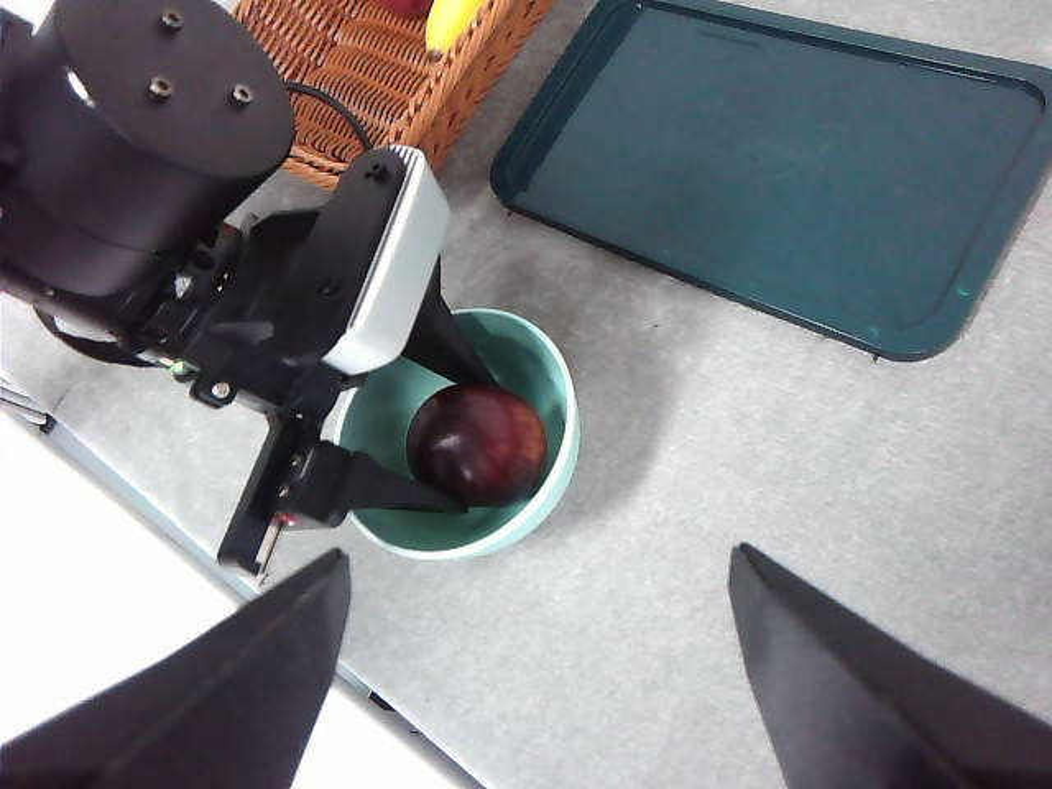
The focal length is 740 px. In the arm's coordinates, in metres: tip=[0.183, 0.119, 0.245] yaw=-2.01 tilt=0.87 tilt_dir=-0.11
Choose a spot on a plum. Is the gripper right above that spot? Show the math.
Plum: pixel (479, 441)
Going straight down, the gripper lands at: (726, 677)
Error right in the picture ~ -0.083 m
Error up in the picture ~ 0.089 m
Picture right, in the arm's axes = (cos(yaw), sin(yaw)) = (cos(-2.01), sin(-2.01)) = (-0.425, -0.905)
Picture up, in the arm's axes = (-sin(yaw), cos(yaw)) = (0.905, -0.425)
Move = error right * picture right + error up * picture up = -0.083 * (-0.425, -0.905) + 0.089 * (0.905, -0.425) = (0.116, 0.037) m
Target = tip + move = (0.183, 0.119) + (0.116, 0.037) = (0.299, 0.156) m
Length of the move = sqrt(0.116**2 + 0.037**2) = 0.122 m
Lined up (within 0.02 m)? 0.122 >= 0.02, so no
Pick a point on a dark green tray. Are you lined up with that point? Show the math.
Dark green tray: pixel (789, 165)
Going straight down, the gripper lands at: (726, 677)
Error right in the picture ~ 0.059 m
Error up in the picture ~ 0.245 m
Picture right, in the arm's axes = (cos(yaw), sin(yaw)) = (cos(-2.01), sin(-2.01)) = (-0.425, -0.905)
Picture up, in the arm's axes = (-sin(yaw), cos(yaw)) = (0.905, -0.425)
Move = error right * picture right + error up * picture up = 0.059 * (-0.425, -0.905) + 0.245 * (0.905, -0.425) = (0.197, -0.158) m
Target = tip + move = (0.183, 0.119) + (0.197, -0.158) = (0.380, -0.039) m
Length of the move = sqrt(0.197**2 + (-0.158)**2) = 0.253 m
Lined up (within 0.02 m)? 0.253 >= 0.02, so no
